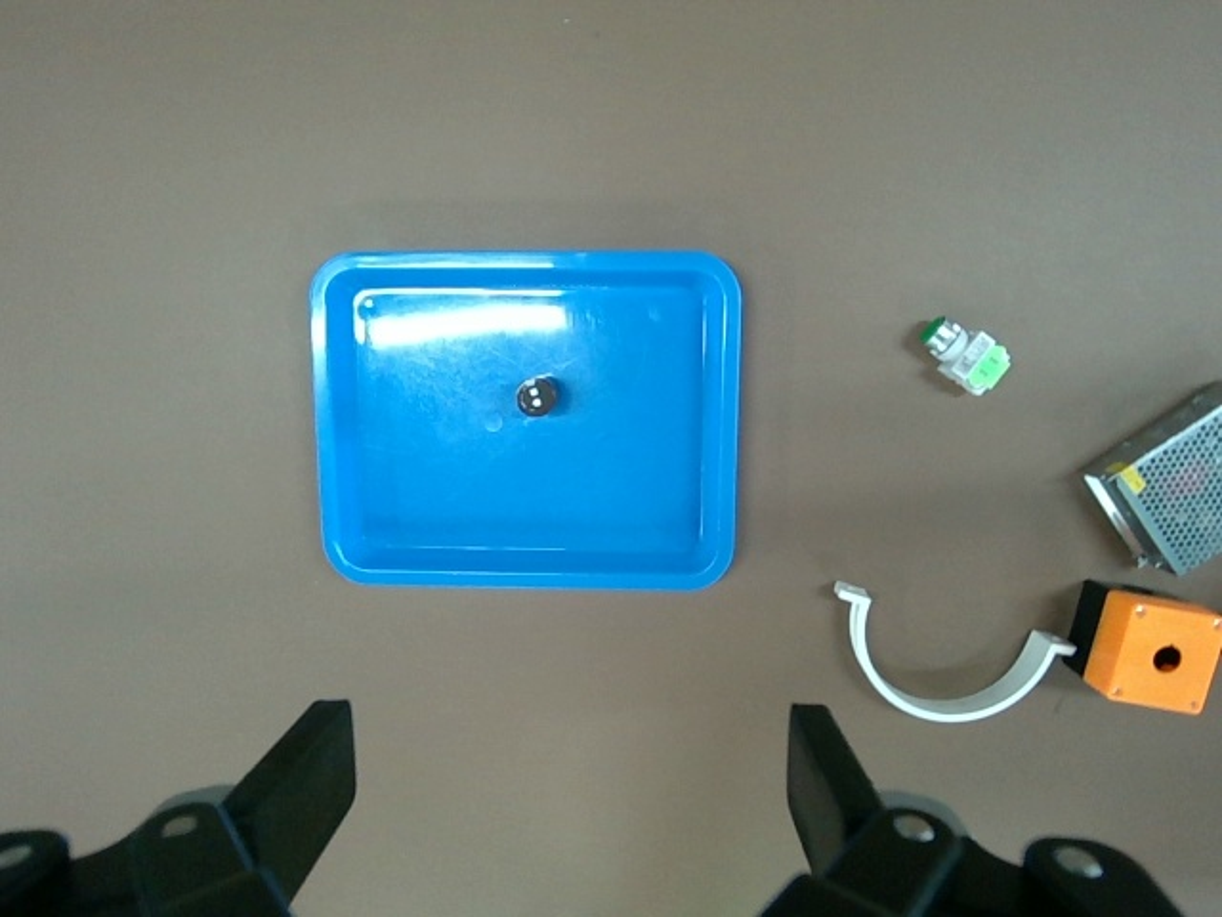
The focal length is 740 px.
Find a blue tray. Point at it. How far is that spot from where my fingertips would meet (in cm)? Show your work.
Where the fingertips would meet: pixel (570, 746), depth ≈ 16.4 cm
Blue tray: pixel (451, 488), depth ≈ 61.7 cm
Forward = object depth - fingertip depth = 61.7 - 16.4 = 45.3 cm
Right of the fingertips ≈ -12.8 cm
Down from the fingertips ≈ -4.4 cm
Total distance = √(forward² + right² + down²) = √(45.3² + (-12.8)² + (-4.4)²) = 47.3 cm
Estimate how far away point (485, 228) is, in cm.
58.5
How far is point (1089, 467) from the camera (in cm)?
59.2
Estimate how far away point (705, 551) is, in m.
0.600
